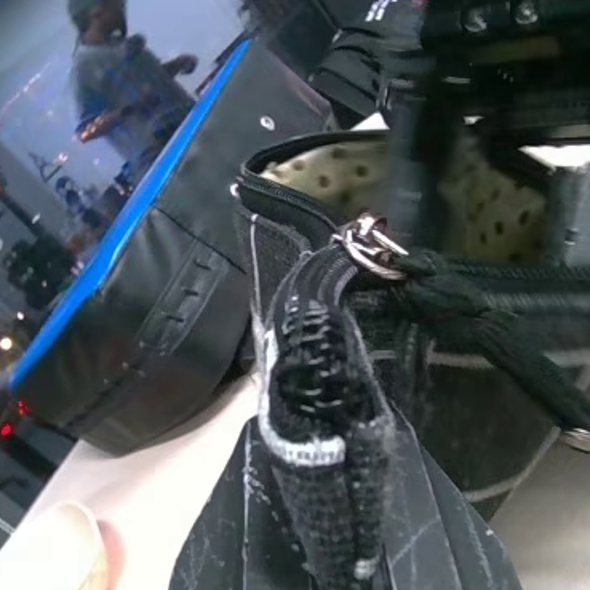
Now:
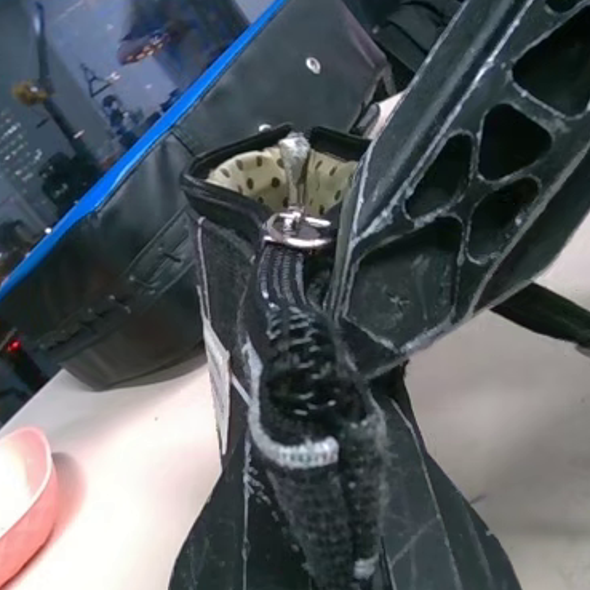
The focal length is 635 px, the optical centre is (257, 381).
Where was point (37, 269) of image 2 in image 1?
[52, 348]
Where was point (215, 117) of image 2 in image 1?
[189, 185]
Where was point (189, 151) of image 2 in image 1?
[173, 220]
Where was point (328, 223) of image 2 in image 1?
moved
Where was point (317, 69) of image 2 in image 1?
[271, 126]
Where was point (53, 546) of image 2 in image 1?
out of view
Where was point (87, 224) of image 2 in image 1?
[92, 300]
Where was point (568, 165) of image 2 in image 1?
moved
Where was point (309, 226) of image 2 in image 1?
moved
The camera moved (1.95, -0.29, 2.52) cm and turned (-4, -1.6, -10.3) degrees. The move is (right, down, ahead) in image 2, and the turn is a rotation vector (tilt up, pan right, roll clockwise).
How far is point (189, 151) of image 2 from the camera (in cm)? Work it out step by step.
Same point in image 1: (173, 220)
Lens distortion: small
With the camera's turn undone = (173, 220) rotated by (4, 1.6, 10.3) degrees = (224, 161)
Parallax in x = 224 - 189 = 35 px
Pixels from centre = 224 - 257 = -33 px
Depth = (focal length * move right - pixels from centre * move ahead) / parallax = (635 * 1.95 - (-33) * 2.52) / 35 = (1238.25 - (-83.16)) / 35 = 1321.41 / 35 = 37.8 cm
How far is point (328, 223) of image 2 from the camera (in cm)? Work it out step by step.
Same point in image 1: it moved, so can't triangulate
Estimated depth ~ 7.9 cm
